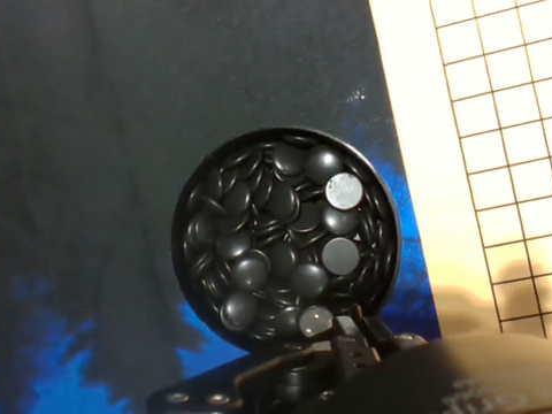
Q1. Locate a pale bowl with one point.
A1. I don't see a pale bowl.

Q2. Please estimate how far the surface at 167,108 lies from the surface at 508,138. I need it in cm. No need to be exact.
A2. 22 centimetres

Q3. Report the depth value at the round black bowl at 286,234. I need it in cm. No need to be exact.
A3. 30 centimetres

